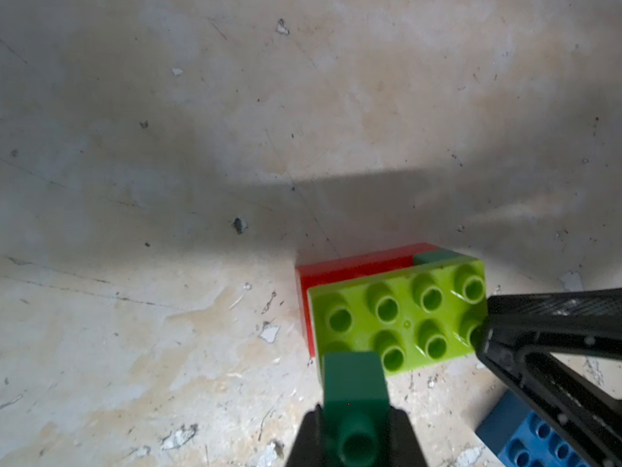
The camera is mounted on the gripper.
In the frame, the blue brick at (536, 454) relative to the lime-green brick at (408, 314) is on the right.
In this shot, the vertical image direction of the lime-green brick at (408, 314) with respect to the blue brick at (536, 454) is up.
